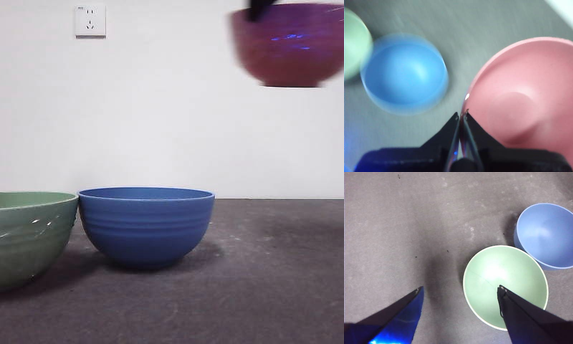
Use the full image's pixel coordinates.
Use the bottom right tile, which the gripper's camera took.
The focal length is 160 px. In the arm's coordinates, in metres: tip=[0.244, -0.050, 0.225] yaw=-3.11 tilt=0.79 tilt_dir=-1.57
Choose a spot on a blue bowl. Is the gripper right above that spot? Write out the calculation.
Blue bowl: at (546, 234)
Where the gripper would land: (458, 316)
Gap right in the image ≈ 0.217 m
Gap up in the image ≈ 0.188 m
Image right, in the arm's axes = (cos(yaw), sin(yaw)) = (cos(-3.11), sin(-3.11)) = (-1.000, -0.032)
Image up, in the arm's axes = (-sin(yaw), cos(yaw)) = (0.032, -1.000)
Move = gap right · image right + gap up · image up = 0.217 · (-1.000, -0.032) + 0.188 · (0.032, -1.000) = (-0.211, -0.195) m
Target = tip + move = (0.244, -0.050) + (-0.211, -0.195) = (0.033, -0.245) m
Distance to move = √((-0.211)² + (-0.195)²) = 0.287 m
Lined up (within 0.02 m)? 0.287 ≥ 0.02, so no
